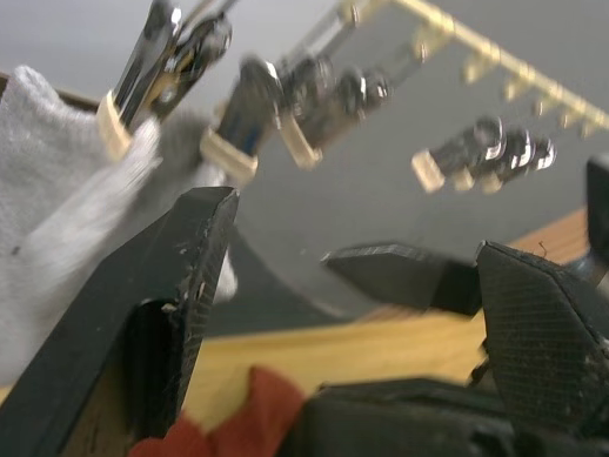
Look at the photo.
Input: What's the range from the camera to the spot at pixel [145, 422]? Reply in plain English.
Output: 7.2cm or so.
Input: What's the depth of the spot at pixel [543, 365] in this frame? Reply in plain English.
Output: Around 7.6cm.
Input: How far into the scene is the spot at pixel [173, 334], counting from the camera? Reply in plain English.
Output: Approximately 6.5cm.
